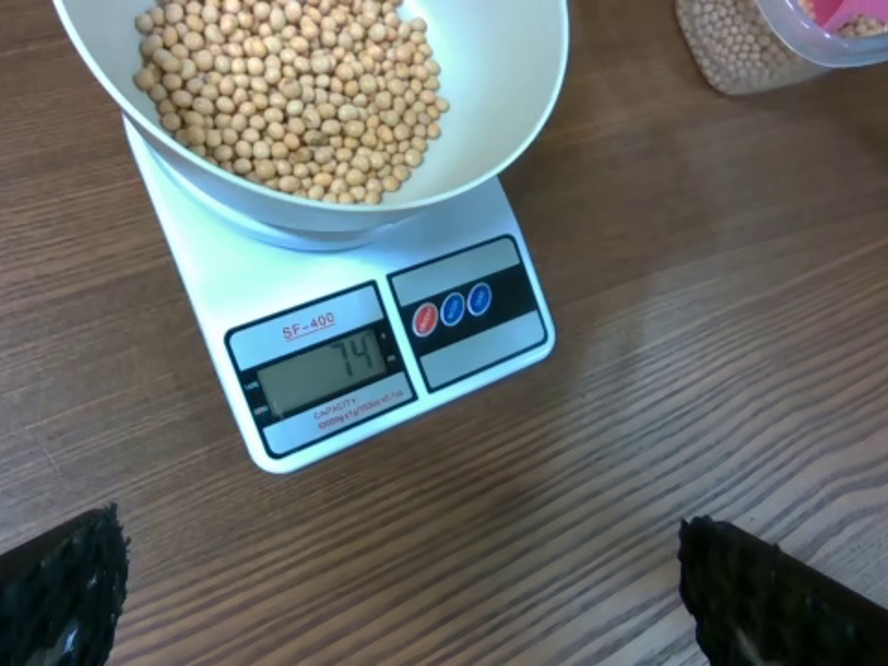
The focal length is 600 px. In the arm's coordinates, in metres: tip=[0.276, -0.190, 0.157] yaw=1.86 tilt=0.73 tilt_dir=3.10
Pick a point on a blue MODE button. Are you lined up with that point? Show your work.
Blue MODE button: at (480, 295)
Where the gripper would land if it went straight down: (300, 498)
Offset right in the image: about 0.074 m
Offset up in the image: about 0.092 m
Image right, in the arm's axes = (cos(yaw), sin(yaw)) = (cos(1.86), sin(1.86)) = (-0.285, 0.958)
Image up, in the arm's axes = (-sin(yaw), cos(yaw)) = (-0.958, -0.285)
Move = offset right * image right + offset up * image up = 0.074 * (-0.285, 0.958) + 0.092 * (-0.958, -0.285) = (-0.109, 0.045) m
Goal = tip + move = (0.276, -0.190) + (-0.109, 0.045) = (0.167, -0.145) m
Distance to move = sqrt((-0.109)^2 + 0.045^2) = 0.118 m
Lined up (within 0.02 m)? 0.118 >= 0.02, so no
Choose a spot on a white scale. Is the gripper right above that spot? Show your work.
White scale: at (369, 324)
Where the gripper would land if it went straight down: (300, 498)
Offset right in the image: about 0.023 m
Offset up in the image: about 0.074 m
Image right, in the arm's axes = (cos(yaw), sin(yaw)) = (cos(1.86), sin(1.86)) = (-0.285, 0.958)
Image up, in the arm's axes = (-sin(yaw), cos(yaw)) = (-0.958, -0.285)
Move = offset right * image right + offset up * image up = 0.023 * (-0.285, 0.958) + 0.074 * (-0.958, -0.285) = (-0.077, 0.001) m
Goal = tip + move = (0.276, -0.190) + (-0.077, 0.001) = (0.199, -0.189) m
Distance to move = sqrt((-0.077)^2 + 0.001^2) = 0.077 m
Lined up (within 0.02 m)? 0.077 >= 0.02, so no
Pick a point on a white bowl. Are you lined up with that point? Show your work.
White bowl: at (496, 37)
Where the gripper would land if it went straight down: (300, 498)
Offset right in the image: about 0.061 m
Offset up in the image: about 0.183 m
Image right, in the arm's axes = (cos(yaw), sin(yaw)) = (cos(1.86), sin(1.86)) = (-0.285, 0.958)
Image up, in the arm's axes = (-sin(yaw), cos(yaw)) = (-0.958, -0.285)
Move = offset right * image right + offset up * image up = 0.061 * (-0.285, 0.958) + 0.183 * (-0.958, -0.285) = (-0.193, 0.006) m
Goal = tip + move = (0.276, -0.190) + (-0.193, 0.006) = (0.083, -0.184) m
Distance to move = sqrt((-0.193)^2 + 0.006^2) = 0.193 m
Lined up (within 0.02 m)? 0.193 >= 0.02, so no
